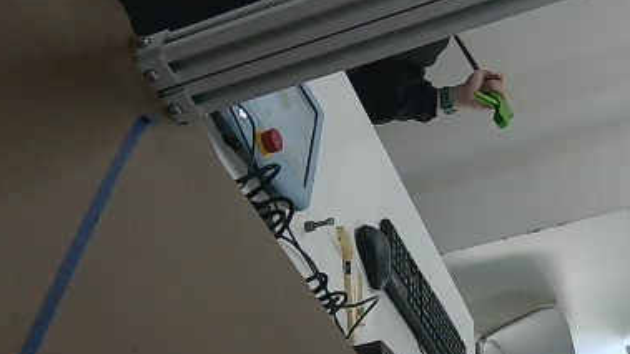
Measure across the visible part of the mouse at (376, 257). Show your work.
Physical span ≈ 10.3 cm
Opposite edges: (365, 224), (385, 284)
Span in pixels = √((385 − 365)² + (284 − 224)²) = 63 px
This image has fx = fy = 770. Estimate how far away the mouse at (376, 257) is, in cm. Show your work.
Distance from the camera = focal length × physical span / span in pixels = 770 × 10.3 / 63 = 125.9 cm
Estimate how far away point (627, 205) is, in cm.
240.3
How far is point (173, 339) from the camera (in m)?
0.538
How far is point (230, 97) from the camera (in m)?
0.589
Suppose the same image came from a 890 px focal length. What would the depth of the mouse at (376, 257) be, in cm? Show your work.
Distance from the camera = focal length × physical span / span in pixels = 890 × 10.3 / 63 = 145.5 cm
